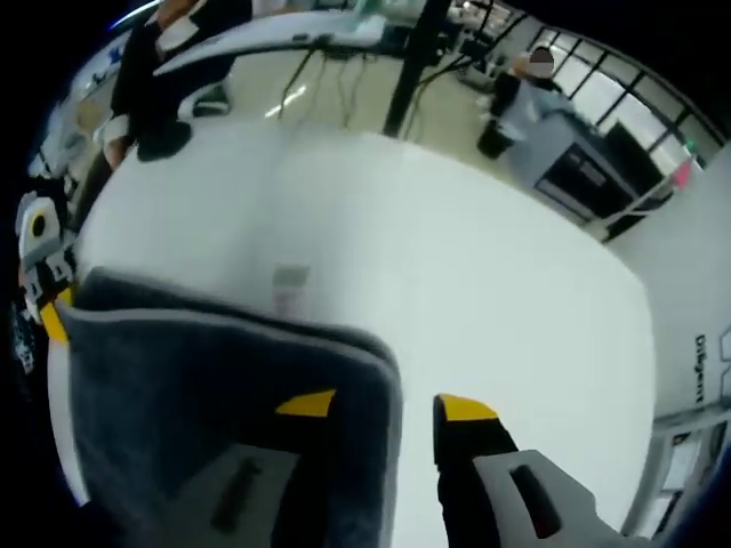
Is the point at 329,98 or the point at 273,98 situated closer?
the point at 273,98

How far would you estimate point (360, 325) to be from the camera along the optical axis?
168 mm

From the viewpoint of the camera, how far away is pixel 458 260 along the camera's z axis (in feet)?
0.688

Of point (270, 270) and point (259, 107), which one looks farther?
point (259, 107)

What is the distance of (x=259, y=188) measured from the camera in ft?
0.616

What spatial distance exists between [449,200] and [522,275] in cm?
11.2

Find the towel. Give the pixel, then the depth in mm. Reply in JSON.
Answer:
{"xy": [218, 388], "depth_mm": 114}

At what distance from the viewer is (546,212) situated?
0.292 m

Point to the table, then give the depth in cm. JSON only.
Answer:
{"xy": [457, 285], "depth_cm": 20.0}

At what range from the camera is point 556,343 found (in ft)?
0.686

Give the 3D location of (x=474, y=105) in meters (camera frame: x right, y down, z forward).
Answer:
(1.067, -2.069, 2.077)

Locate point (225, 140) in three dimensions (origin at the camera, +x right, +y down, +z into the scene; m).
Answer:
(-0.182, -0.167, 0.200)

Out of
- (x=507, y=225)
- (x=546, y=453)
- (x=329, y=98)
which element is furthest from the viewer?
(x=329, y=98)

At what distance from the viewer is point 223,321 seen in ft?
0.436

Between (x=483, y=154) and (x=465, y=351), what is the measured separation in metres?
1.961

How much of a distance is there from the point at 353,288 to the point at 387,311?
30mm

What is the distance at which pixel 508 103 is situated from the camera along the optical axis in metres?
1.591

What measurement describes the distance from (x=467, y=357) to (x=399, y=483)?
0.112m

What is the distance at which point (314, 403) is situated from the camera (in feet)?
0.297
